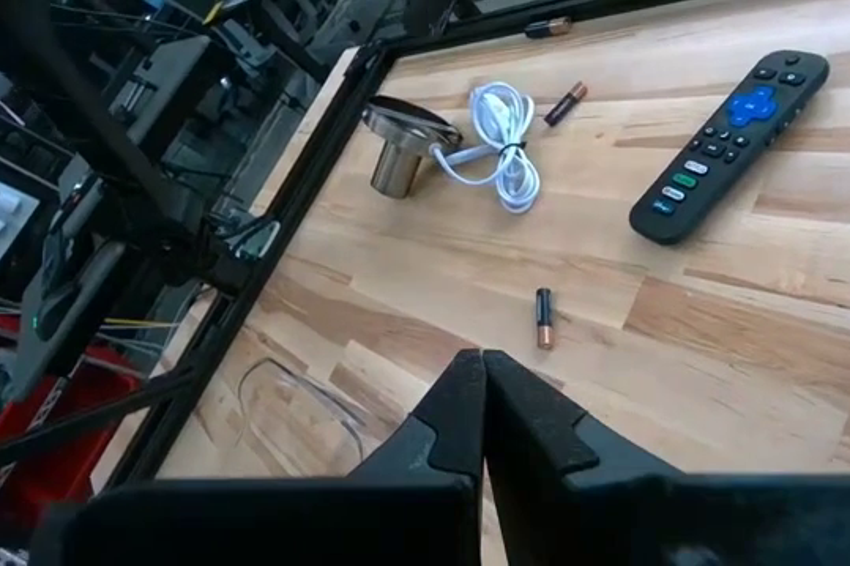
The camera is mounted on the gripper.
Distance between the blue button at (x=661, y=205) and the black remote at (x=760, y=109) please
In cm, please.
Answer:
7.8 cm
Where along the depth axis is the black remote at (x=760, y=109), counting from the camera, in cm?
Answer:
30.2 cm
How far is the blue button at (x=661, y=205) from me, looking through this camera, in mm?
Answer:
315 mm
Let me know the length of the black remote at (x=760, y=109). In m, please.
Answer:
0.142 m
